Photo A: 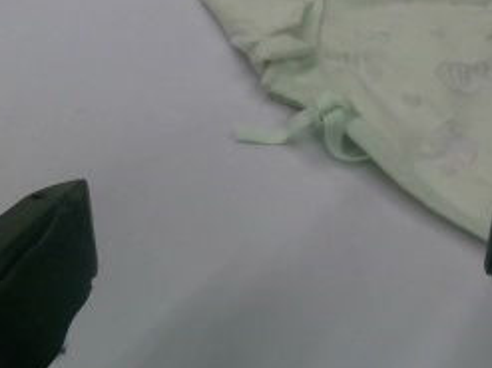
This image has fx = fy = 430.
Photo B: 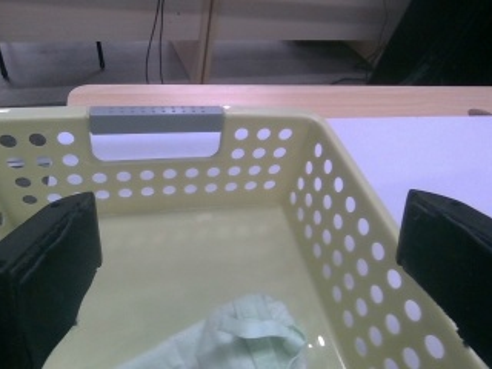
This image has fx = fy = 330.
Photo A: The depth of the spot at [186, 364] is 128 millimetres.
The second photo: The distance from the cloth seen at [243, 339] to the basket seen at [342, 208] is 90 millimetres.
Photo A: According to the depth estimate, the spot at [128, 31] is 217 millimetres from the camera.
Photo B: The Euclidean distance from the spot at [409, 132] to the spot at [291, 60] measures 1694 millimetres.
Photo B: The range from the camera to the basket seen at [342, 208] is 196 millimetres.
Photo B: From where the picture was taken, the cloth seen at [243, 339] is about 158 millimetres away.
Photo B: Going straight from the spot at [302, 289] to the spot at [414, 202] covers 155 millimetres.
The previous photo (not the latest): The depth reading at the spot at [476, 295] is 142 millimetres.
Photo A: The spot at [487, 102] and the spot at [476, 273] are 85 millimetres apart.
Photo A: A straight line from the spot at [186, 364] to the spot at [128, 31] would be 164 millimetres long.
